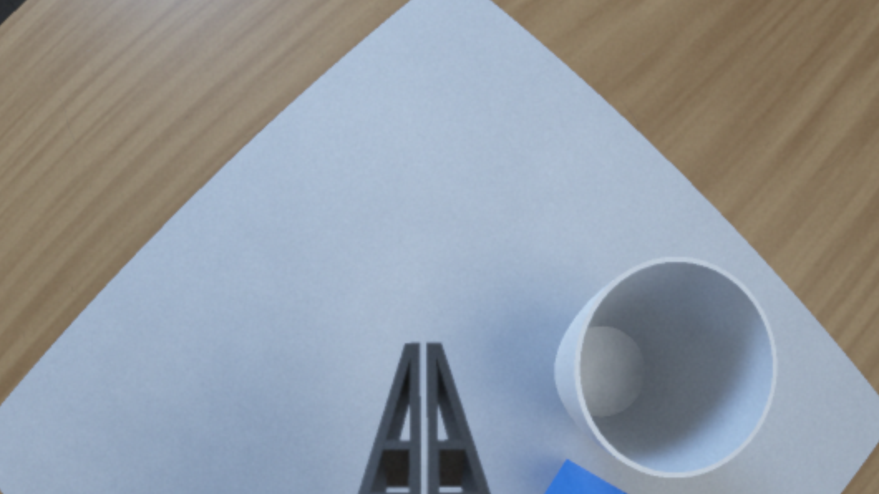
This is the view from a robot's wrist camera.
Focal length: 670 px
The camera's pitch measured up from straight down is 11 degrees.
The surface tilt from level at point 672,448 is 84 degrees.
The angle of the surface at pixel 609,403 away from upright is 90 degrees.
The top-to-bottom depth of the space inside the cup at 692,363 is 75 millimetres.
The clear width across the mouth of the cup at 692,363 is 49 millimetres.
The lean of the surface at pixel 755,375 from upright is 3 degrees.
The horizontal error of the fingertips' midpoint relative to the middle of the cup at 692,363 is 59 millimetres.
